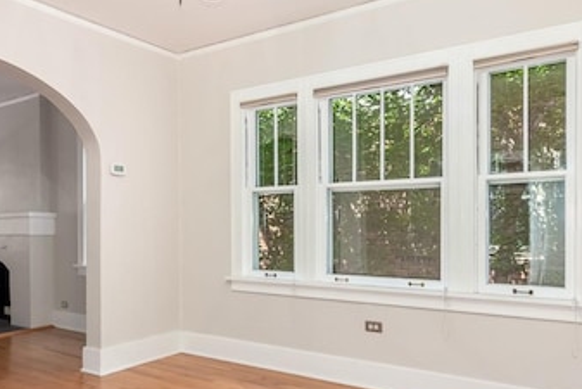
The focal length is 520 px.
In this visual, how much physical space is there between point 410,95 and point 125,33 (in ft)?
8.00

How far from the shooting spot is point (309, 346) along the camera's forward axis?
4.24 m

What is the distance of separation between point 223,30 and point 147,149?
124cm

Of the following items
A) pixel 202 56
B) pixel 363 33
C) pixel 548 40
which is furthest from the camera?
pixel 202 56

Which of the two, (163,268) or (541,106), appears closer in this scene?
(541,106)

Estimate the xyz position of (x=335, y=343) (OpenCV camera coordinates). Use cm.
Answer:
(33, 118, 413)

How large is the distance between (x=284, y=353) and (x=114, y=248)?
1698mm

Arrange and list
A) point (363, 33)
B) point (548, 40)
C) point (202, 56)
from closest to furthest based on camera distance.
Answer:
point (548, 40) < point (363, 33) < point (202, 56)

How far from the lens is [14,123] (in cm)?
655

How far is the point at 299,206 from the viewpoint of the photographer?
14.4 feet

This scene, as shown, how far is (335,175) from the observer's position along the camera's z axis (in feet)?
14.1

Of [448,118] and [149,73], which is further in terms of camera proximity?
[149,73]

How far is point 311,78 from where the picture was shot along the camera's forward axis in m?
4.36

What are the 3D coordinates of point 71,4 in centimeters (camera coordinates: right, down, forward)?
(-167, -144, 381)

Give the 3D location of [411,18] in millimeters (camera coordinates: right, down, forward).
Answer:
(831, -1254, 3996)

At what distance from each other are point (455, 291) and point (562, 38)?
5.55 ft

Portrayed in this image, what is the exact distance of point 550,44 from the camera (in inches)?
139

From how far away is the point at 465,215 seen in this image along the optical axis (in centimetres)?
374

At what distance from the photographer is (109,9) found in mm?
3940

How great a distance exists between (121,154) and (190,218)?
3.09 ft

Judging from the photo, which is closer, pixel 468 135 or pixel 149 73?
pixel 468 135

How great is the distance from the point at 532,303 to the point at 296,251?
5.71 ft

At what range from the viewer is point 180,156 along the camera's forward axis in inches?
198
